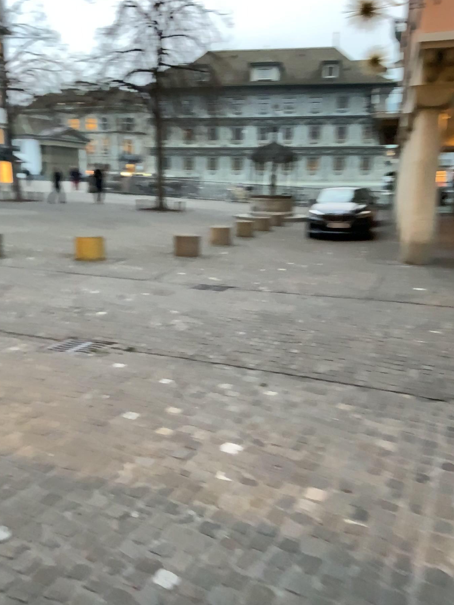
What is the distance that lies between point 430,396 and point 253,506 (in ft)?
5.95

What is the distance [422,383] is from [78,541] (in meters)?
2.65

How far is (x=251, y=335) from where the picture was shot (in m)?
4.89

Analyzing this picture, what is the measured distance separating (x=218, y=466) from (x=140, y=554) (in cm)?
71

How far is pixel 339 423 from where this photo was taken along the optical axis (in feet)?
10.3

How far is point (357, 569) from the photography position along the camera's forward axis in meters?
1.95

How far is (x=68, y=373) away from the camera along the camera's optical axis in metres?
3.92

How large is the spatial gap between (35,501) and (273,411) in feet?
4.92

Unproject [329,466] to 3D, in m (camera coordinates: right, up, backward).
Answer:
(0.50, -0.80, -2.66)

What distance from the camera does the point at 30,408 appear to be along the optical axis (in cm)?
328

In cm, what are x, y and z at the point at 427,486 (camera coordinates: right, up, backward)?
(92, -85, -251)

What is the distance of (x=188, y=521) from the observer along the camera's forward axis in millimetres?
2183

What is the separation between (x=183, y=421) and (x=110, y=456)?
55 cm

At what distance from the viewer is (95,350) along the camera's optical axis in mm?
4443

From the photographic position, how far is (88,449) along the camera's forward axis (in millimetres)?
2774

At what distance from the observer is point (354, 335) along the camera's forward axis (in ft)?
15.9

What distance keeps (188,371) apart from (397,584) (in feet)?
7.72

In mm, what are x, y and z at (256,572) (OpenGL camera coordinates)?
(104, -948, -1915)
